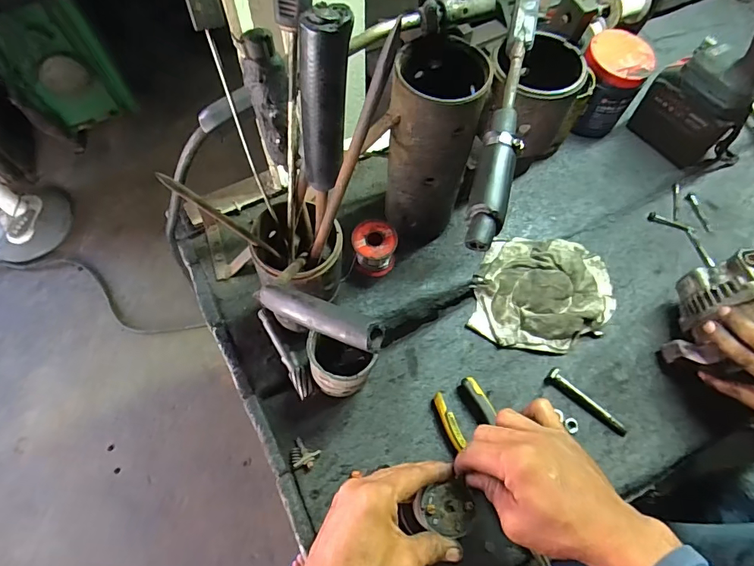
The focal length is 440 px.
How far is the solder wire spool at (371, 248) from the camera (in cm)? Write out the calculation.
Edge pixels: (374, 219), (374, 277)
True size ≈ 7.1 cm
Size in the image = 277 - 219 = 58 px
Depth = focal length * true size / size in the image = 440 * 7.1 / 58 = 53.9 cm
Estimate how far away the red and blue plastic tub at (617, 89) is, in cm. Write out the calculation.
Edge pixels: (619, 29), (599, 138)
True size ≈ 16.0 cm
Size in the image = sqrt((619 - 599)^2 + (138 - 29)^2) = 111 px
Depth = focal length * true size / size in the image = 440 * 16.0 / 111 = 63.4 cm
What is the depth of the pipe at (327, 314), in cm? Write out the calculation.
Edge pixels: (257, 290), (383, 340)
True size ≈ 7.6 cm
Size in the image = sqrt((383 - 257)^2 + (340 - 290)^2) = 136 px
Depth = focal length * true size / size in the image = 440 * 7.6 / 136 = 24.6 cm
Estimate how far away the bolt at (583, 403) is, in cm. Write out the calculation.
Edge pixels: (547, 373), (626, 430)
True size ≈ 11.1 cm
Size in the image = sqrt((626 - 547)^2 + (430 - 373)^2) = 97 px
Depth = focal length * true size / size in the image = 440 * 11.1 / 97 = 50.4 cm
